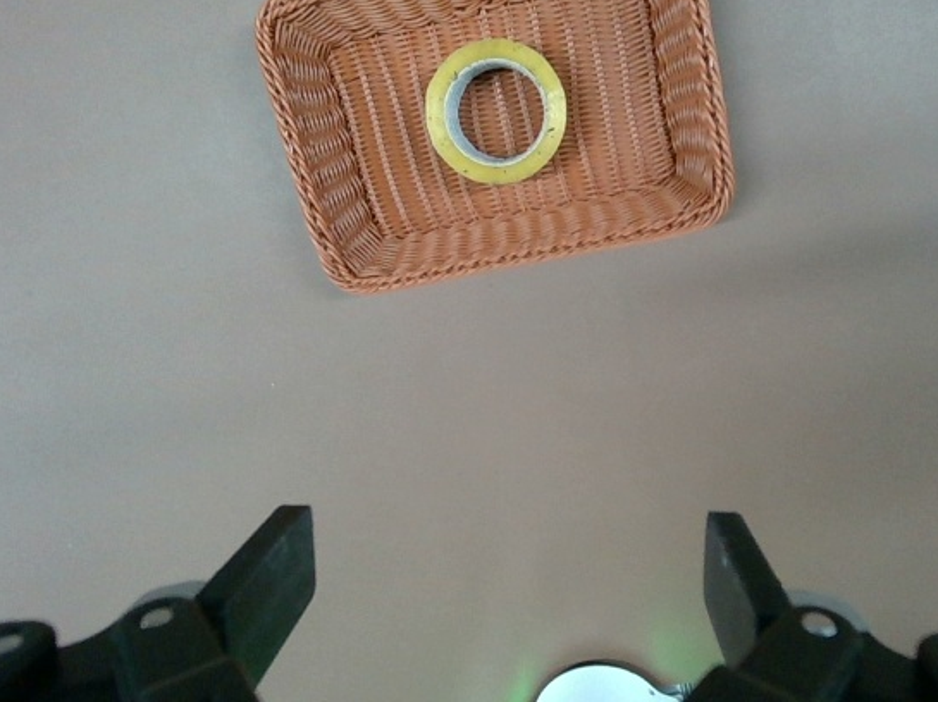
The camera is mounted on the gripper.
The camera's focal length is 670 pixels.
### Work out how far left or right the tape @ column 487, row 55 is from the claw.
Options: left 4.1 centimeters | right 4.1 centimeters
left 4.1 centimeters

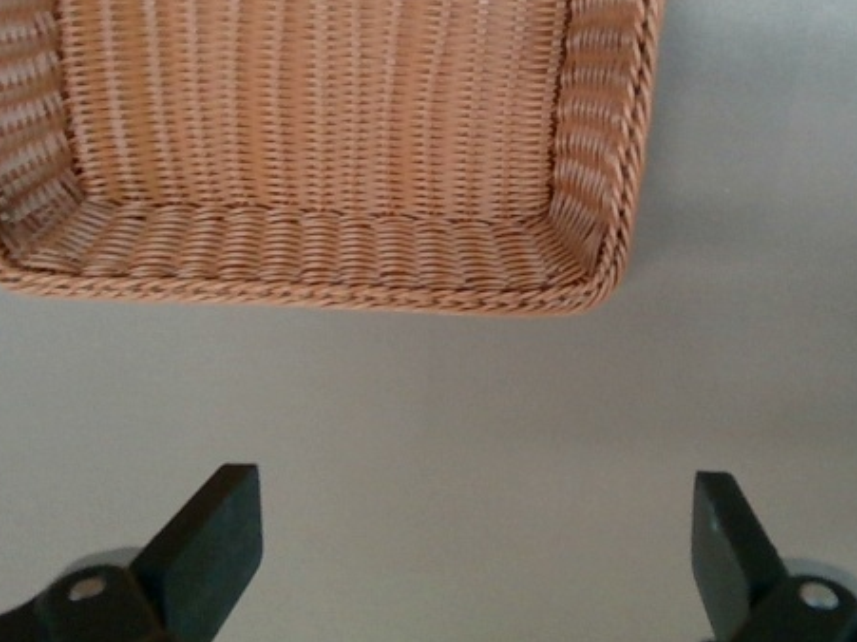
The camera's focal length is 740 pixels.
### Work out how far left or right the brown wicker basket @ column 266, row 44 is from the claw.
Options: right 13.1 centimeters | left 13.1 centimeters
left 13.1 centimeters

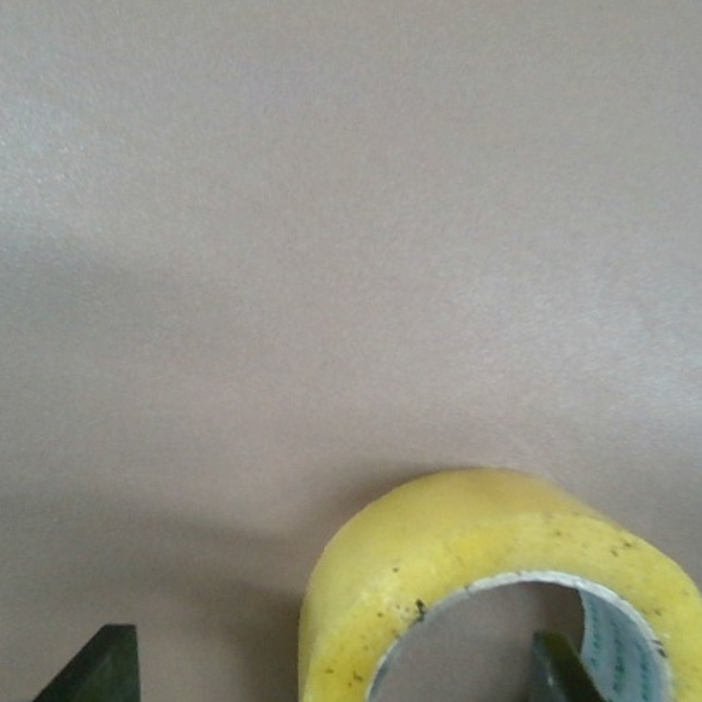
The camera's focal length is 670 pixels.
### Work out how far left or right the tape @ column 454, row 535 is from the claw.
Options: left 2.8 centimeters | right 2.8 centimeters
right 2.8 centimeters

